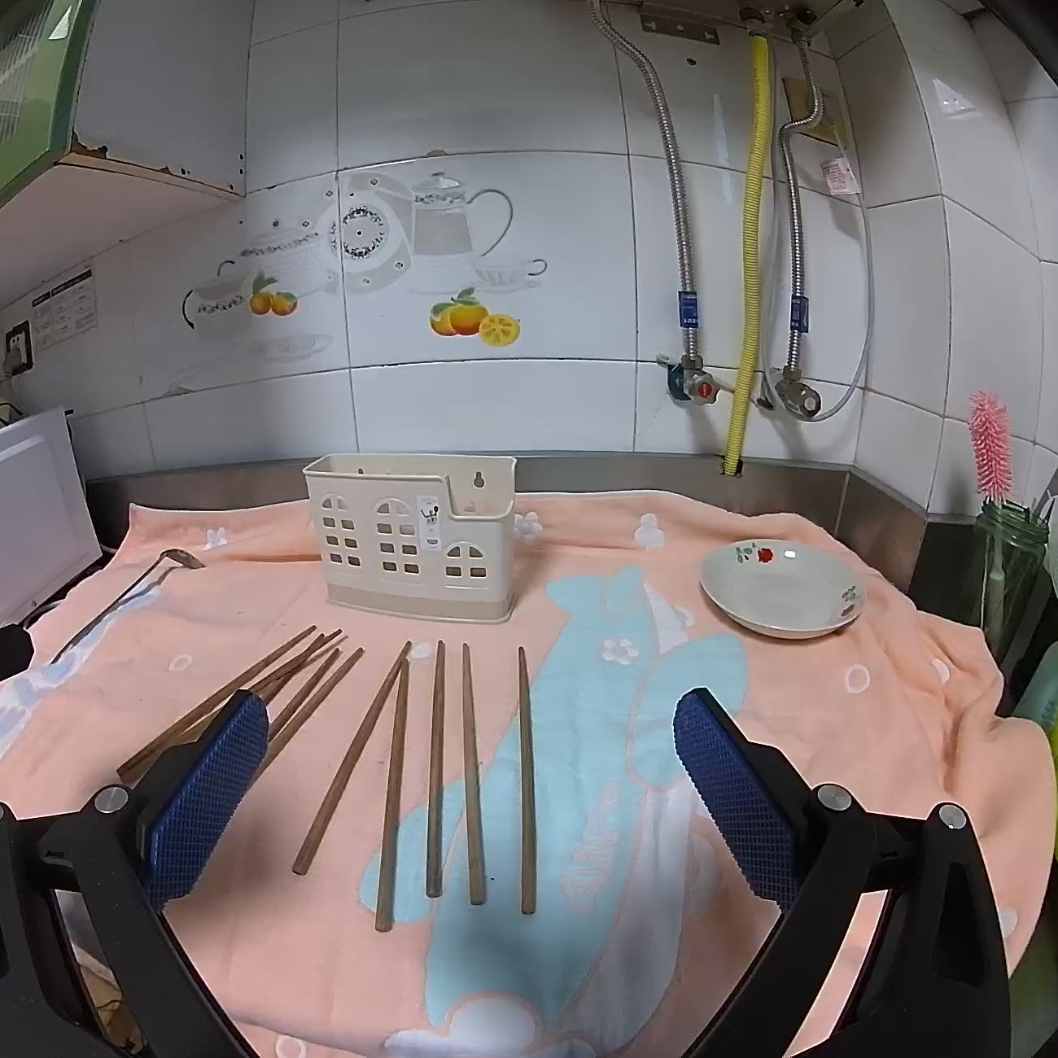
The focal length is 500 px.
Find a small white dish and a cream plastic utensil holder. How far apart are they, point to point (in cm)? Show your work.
Small white dish: pixel (782, 589), depth ≈ 46.0 cm
Cream plastic utensil holder: pixel (416, 534), depth ≈ 44.0 cm
Gap in the image plane ≈ 38.7 cm
Depth gap = 46.0 − 44.0 = 2.0 cm
Straight-line distance = √(gap in the image plane² + depth gap²) = √(38.7² + 2.0²) = 38.8 cm
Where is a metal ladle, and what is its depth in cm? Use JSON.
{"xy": [181, 556], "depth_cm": 55.7}
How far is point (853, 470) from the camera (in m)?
0.499
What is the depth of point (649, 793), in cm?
27.6
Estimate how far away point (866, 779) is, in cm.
23.6
